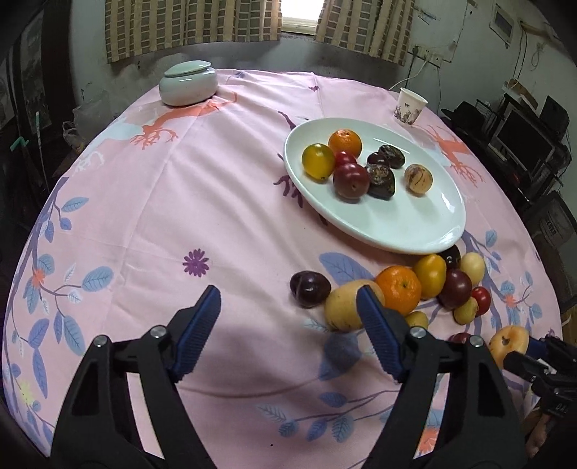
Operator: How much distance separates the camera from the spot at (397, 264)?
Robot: About 8.0 inches.
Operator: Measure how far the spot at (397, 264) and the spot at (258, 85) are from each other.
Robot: About 19.4 inches.
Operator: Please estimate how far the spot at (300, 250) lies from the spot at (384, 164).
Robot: About 6.7 inches.
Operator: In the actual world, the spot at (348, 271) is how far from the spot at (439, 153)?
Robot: About 14.5 inches.
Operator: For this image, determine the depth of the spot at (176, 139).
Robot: About 11.6 inches.
